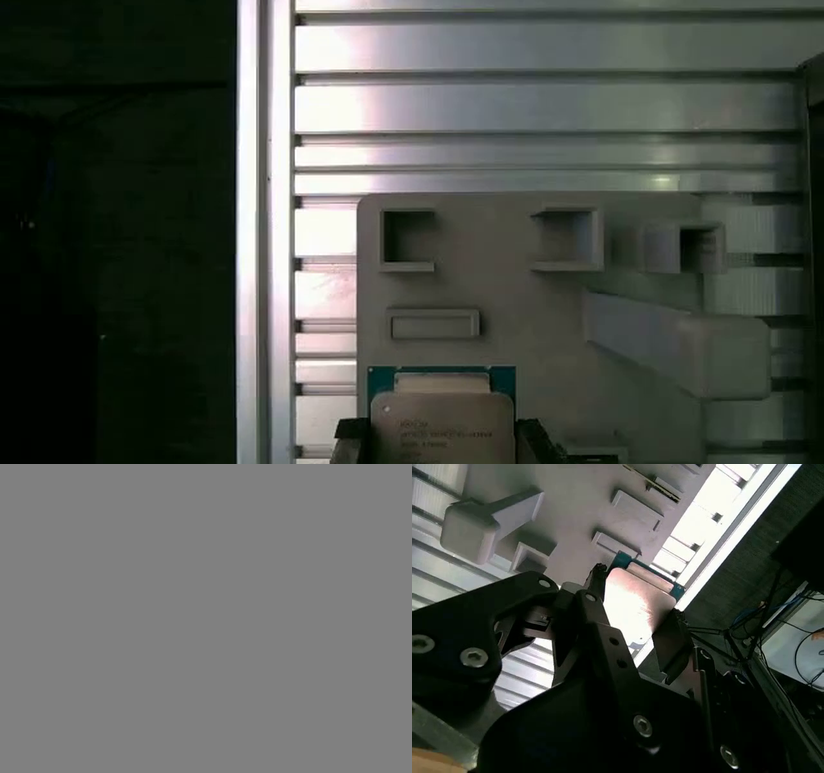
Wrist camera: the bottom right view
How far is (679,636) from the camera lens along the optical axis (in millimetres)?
135

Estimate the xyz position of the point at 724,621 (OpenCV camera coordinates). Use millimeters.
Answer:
(570, 22, 1349)

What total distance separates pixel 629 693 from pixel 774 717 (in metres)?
0.06

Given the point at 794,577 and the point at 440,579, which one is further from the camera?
the point at 794,577

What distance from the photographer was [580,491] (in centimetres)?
26.7

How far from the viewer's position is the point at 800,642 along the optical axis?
4.098ft

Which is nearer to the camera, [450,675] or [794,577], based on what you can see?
[450,675]

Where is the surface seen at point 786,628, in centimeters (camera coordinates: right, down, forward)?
(80.9, 5.3, 120.3)

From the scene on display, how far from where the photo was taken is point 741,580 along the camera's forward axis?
122.0 cm

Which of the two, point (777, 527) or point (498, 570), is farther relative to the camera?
point (777, 527)

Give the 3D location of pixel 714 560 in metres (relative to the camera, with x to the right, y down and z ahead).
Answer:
(0.120, -0.070, 0.312)

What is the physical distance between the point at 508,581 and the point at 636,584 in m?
0.07

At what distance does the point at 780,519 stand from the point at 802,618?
465 mm

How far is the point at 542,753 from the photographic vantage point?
0.178 feet

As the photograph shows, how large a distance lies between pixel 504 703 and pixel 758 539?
1.16 metres

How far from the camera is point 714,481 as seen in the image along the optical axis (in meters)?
0.27

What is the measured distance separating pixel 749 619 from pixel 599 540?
1.11 metres

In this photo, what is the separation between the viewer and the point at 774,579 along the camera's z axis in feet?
3.97

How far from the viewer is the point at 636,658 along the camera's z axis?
39.6 centimetres

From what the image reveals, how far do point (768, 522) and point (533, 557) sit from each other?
111.4 cm

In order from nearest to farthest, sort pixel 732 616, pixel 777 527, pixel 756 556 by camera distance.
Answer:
pixel 777 527 → pixel 756 556 → pixel 732 616

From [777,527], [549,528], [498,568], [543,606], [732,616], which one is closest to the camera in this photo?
[543,606]

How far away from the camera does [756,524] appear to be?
107.6 cm
